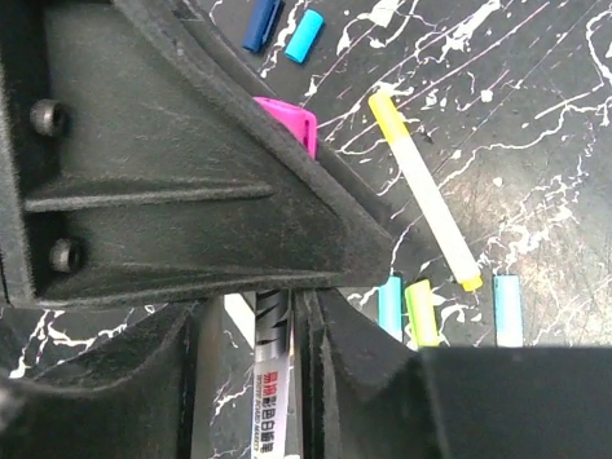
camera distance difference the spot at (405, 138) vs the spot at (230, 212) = 17.9 cm
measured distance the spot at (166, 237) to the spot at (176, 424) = 4.4 cm
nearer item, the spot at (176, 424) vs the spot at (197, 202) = the spot at (176, 424)
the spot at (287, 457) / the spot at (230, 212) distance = 24.9 cm
